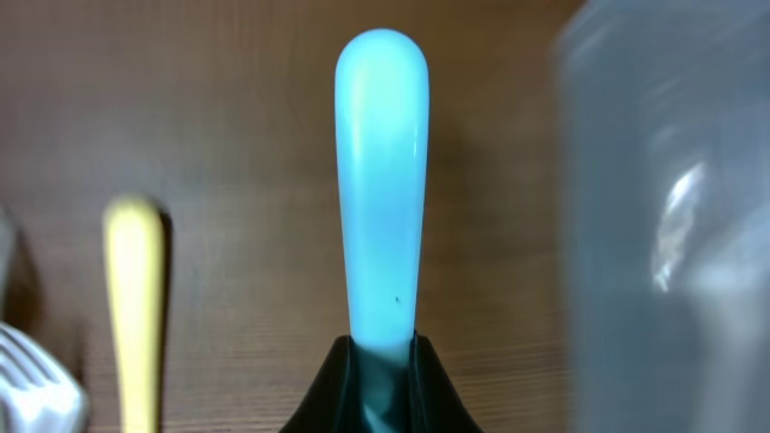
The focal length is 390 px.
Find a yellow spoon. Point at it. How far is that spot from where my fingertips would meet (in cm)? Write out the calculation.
Where the fingertips would meet: at (381, 355), depth ≈ 9.5 cm
Yellow spoon: at (132, 218), depth ≈ 16.2 cm
Forward = object depth − fingertip depth = 16.2 − 9.5 = 6.7 cm
Right of the fingertips ≈ -10.5 cm
Down from the fingertips ≈ -3.3 cm
Total distance = √(forward² + right² + down²) = √(6.7² + (-10.5)² + (-3.3)²) = 12.9 cm
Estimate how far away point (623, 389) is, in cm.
18.1
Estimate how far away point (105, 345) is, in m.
0.164
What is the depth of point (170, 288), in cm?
16.7
